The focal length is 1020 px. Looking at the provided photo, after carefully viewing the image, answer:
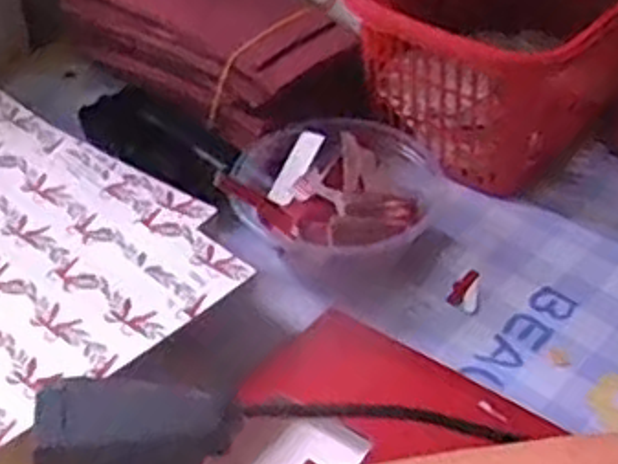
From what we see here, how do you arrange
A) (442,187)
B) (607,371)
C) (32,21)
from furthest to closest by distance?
(32,21)
(442,187)
(607,371)

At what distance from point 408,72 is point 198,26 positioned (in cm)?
13.2

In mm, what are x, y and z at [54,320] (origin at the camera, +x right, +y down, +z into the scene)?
(-119, 41, 480)

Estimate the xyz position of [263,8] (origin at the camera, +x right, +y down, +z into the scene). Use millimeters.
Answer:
(-30, -145, 656)

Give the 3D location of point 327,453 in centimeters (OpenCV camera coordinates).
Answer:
(0.9, 10.1, 47.0)

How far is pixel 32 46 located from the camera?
0.76m

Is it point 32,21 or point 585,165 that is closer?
point 585,165

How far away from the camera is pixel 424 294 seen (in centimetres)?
54.9

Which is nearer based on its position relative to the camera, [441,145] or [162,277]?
[162,277]

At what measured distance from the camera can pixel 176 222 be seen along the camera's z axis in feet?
1.75

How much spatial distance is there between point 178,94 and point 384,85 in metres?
0.13

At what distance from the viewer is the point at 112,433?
1.174ft

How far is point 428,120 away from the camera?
2.006 feet

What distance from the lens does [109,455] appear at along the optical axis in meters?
0.36

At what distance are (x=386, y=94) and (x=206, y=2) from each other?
0.428ft

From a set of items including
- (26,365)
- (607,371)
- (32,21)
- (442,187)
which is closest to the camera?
(26,365)

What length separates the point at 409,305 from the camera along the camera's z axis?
54.4cm

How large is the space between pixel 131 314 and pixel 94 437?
5.12 inches

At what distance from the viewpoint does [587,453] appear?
1.138ft

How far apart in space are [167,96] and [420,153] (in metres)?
0.17

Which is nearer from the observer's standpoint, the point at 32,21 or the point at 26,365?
the point at 26,365

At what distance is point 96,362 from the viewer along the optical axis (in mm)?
461

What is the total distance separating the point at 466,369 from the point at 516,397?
29 mm
